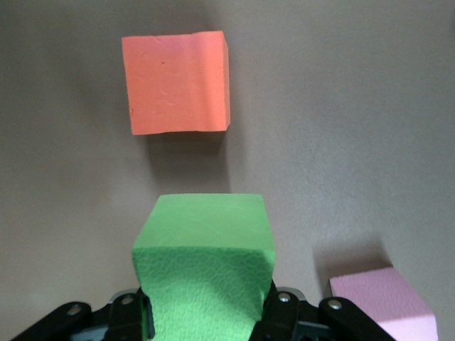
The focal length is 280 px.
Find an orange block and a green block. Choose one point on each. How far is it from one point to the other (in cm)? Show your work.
Orange block: pixel (178, 74), depth ≈ 16.7 cm
Green block: pixel (204, 250), depth ≈ 10.8 cm
Offset in the image plane ≈ 9.3 cm
Depth offset = 16.7 − 10.8 = 5.9 cm
Total distance = √(offset in the image plane² + depth offset²) = √(9.3² + 5.9²) = 11.0 cm
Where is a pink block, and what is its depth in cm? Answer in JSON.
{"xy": [381, 293], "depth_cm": 22.5}
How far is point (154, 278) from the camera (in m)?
0.114
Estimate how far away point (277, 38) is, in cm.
21.3
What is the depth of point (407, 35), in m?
0.206
